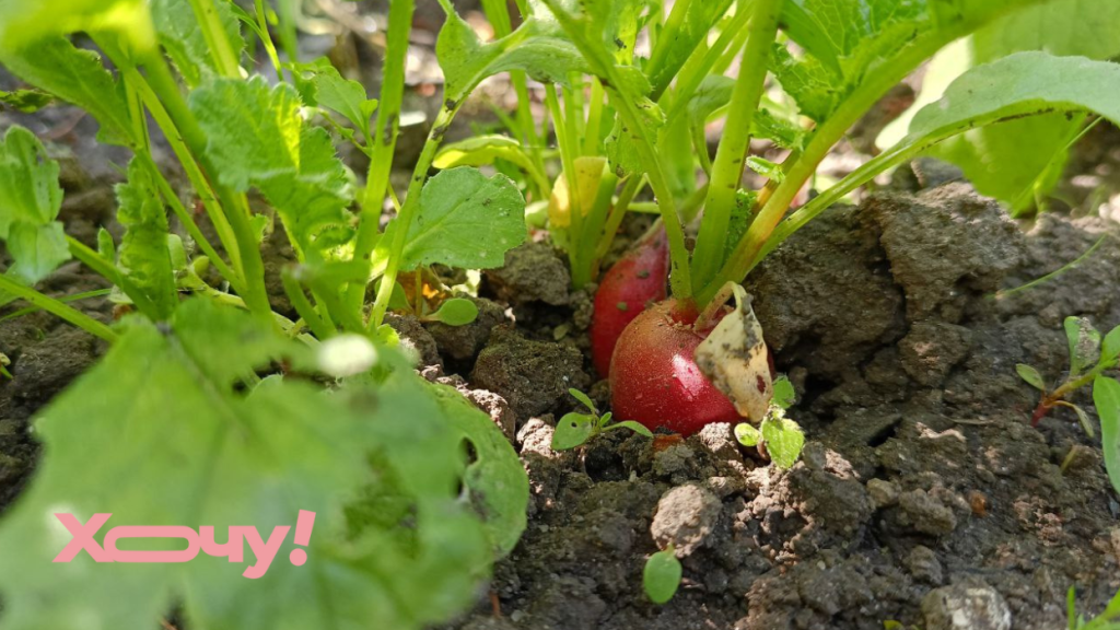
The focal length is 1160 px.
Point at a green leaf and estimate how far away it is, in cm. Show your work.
Pixel: (488, 470)
Opposite edges: (453, 388), (515, 545)
Size in the image = √((515 - 453)² + (545 - 388)²) = 169 px
Real size ≈ 2.5 cm
Depth = focal length × real size / size in the image = 1160 × 2.5 / 169 = 17.2 cm
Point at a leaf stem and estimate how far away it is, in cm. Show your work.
Pixel: (410, 212)
Opposite edges: (370, 328), (448, 100)
Size in the image = √((448 - 370)² + (328 - 100)²) = 241 px
Real size ≈ 4.1 cm
Depth = focal length × real size / size in the image = 1160 × 4.1 / 241 = 19.7 cm
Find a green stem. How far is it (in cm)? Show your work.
Pixel: (818, 154)
Opposite edges: (701, 301), (938, 32)
Size in the image = √((938 - 701)² + (301 - 32)²) = 359 px
Real size ≈ 5.9 cm
Depth = focal length × real size / size in the image = 1160 × 5.9 / 359 = 19.1 cm
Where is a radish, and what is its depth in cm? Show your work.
Pixel: (627, 294)
Opposite edges: (592, 360), (663, 228)
Size in the image = √((663 - 592)² + (360 - 228)²) = 150 px
Real size ≈ 3.0 cm
Depth = focal length × real size / size in the image = 1160 × 3.0 / 150 = 23.2 cm
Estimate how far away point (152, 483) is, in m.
0.139
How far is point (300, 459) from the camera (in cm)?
14.0
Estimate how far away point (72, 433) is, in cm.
14.0
